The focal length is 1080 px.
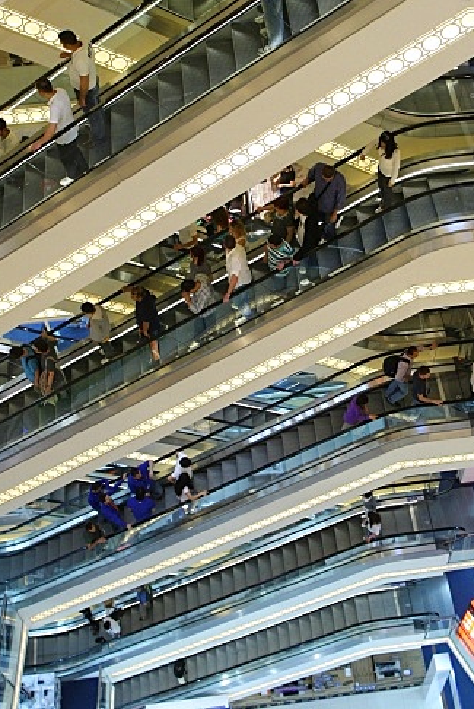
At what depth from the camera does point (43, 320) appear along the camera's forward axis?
15627 millimetres

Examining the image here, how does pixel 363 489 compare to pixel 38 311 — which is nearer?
pixel 38 311

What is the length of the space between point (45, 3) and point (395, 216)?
14.5 ft

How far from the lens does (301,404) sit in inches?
601

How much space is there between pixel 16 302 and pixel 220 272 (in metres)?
2.42

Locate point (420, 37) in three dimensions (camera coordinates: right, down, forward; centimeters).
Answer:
(151, -261, 866)

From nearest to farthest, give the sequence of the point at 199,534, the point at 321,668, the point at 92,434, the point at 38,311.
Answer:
the point at 38,311 → the point at 92,434 → the point at 199,534 → the point at 321,668

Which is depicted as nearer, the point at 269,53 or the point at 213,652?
the point at 269,53

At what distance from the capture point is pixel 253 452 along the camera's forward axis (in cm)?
1609

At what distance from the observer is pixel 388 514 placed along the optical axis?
1720 cm

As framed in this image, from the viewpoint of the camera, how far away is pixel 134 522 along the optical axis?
16501mm

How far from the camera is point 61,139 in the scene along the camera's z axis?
10.1 metres

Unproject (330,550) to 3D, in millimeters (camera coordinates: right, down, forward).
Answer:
(1496, 3095, 17586)

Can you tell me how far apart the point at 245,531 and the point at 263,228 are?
5.70 m

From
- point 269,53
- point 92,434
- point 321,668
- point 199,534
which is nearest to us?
point 269,53

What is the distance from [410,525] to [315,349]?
547cm

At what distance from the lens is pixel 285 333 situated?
11874mm

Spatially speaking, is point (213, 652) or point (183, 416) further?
point (213, 652)

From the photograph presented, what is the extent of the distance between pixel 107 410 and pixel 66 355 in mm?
1083

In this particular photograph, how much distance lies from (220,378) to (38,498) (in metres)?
4.00

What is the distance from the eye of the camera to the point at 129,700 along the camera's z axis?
20.2 m

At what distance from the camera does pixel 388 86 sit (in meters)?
8.99

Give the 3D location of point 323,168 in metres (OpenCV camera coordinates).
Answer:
(0.89, -1.92, 11.07)
